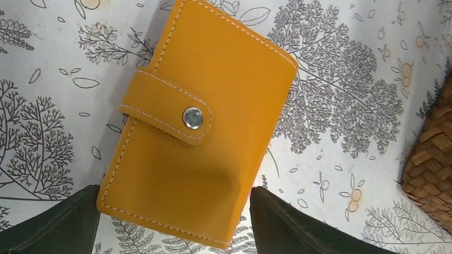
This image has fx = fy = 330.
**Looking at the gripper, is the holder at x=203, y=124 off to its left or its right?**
Right!

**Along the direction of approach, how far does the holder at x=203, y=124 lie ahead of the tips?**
Approx. 0.8 inches.

